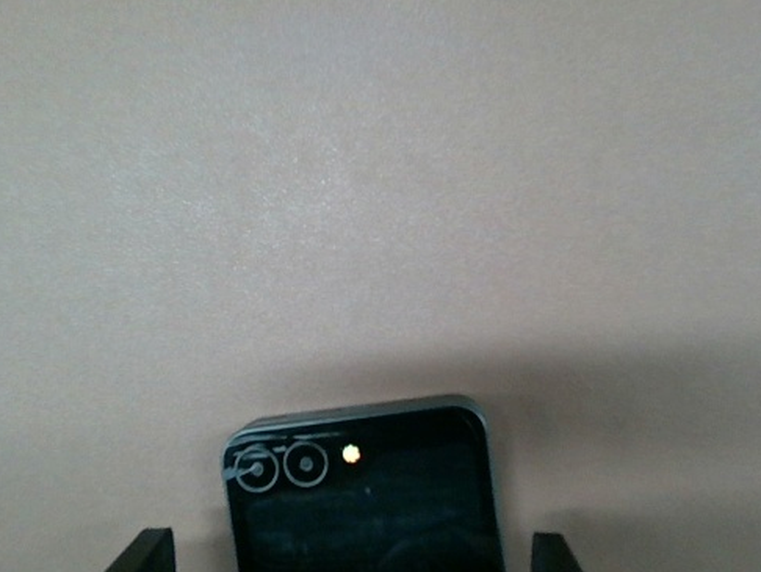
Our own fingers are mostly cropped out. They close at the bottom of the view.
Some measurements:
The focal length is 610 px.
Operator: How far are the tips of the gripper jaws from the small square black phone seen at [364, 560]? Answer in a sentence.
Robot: The small square black phone seen at [364, 560] is located 6 mm from the end effector's fingertips.
